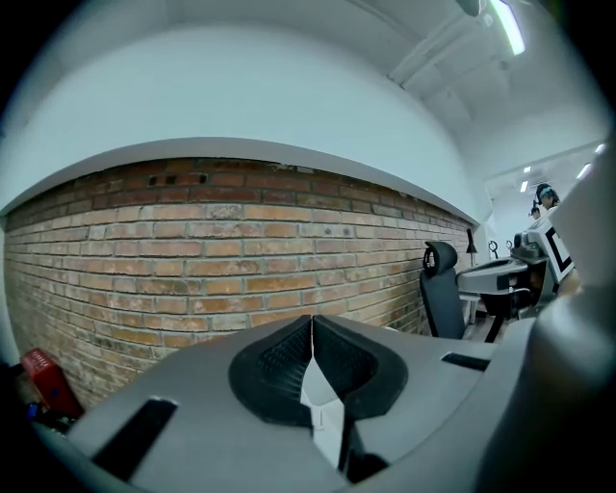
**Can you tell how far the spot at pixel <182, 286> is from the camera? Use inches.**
About 13.4 inches.

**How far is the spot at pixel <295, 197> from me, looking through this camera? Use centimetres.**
About 49.6 centimetres.

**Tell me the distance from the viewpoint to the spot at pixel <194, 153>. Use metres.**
About 0.324 metres.

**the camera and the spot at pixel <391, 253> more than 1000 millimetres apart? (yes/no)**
No.

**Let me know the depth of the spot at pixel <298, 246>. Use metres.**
About 0.483 metres.

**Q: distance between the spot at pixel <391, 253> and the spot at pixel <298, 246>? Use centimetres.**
About 45.8 centimetres.

